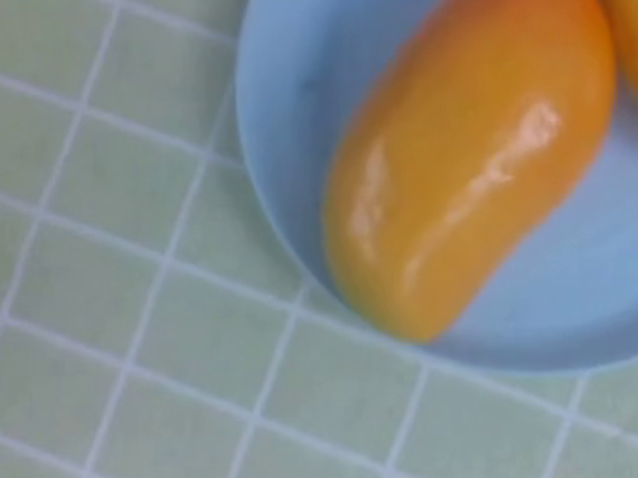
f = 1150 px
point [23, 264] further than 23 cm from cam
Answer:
Yes
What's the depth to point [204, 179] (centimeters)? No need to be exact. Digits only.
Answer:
40
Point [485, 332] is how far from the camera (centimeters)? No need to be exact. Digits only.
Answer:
37
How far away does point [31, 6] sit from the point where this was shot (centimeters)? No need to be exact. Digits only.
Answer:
42
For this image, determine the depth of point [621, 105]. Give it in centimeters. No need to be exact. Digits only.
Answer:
37
